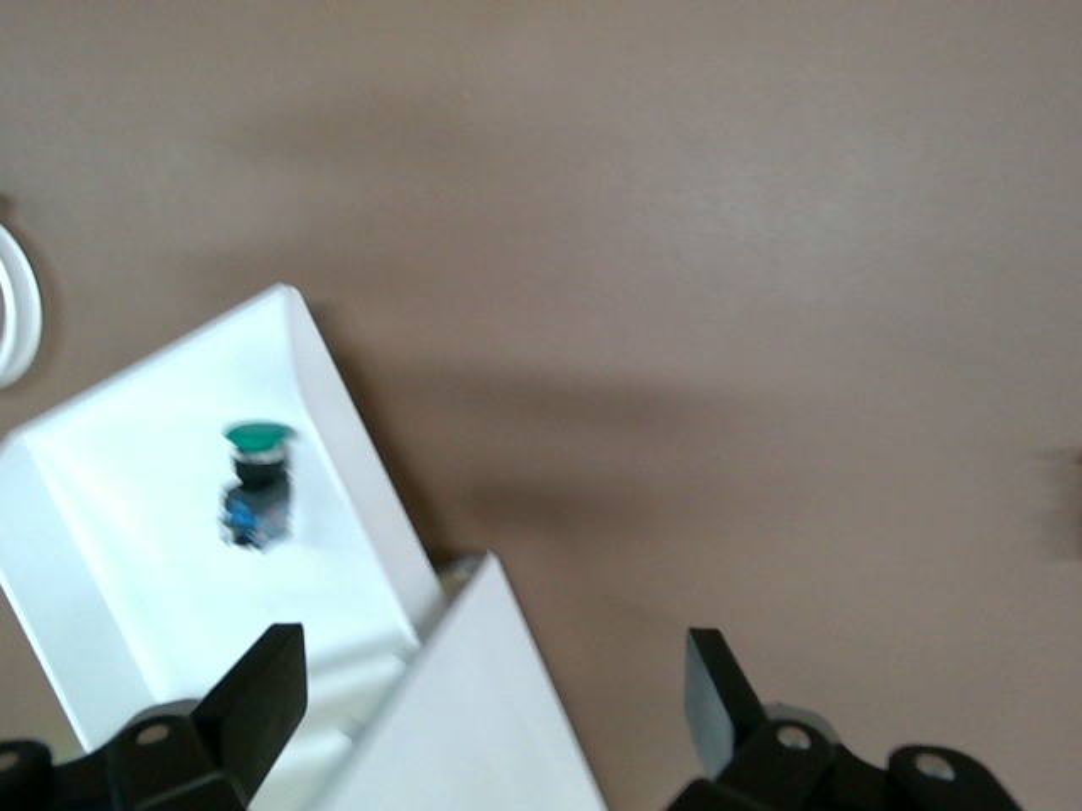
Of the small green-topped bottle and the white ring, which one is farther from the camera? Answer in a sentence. That would be the white ring.
